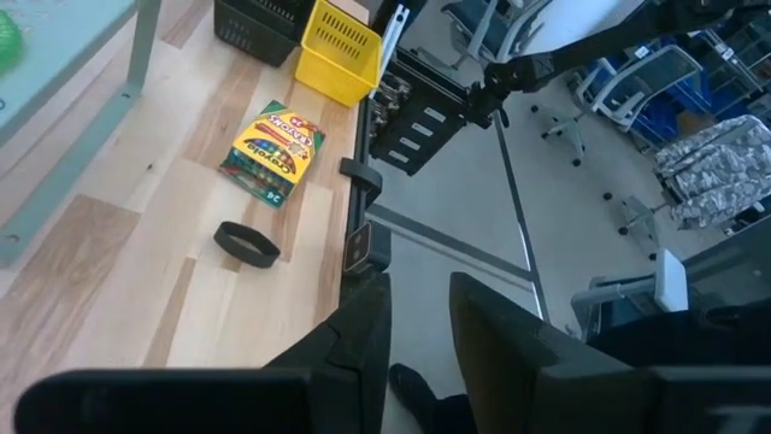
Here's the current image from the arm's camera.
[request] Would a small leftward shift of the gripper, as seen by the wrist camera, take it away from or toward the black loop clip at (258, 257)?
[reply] Toward
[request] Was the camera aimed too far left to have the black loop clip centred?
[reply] No
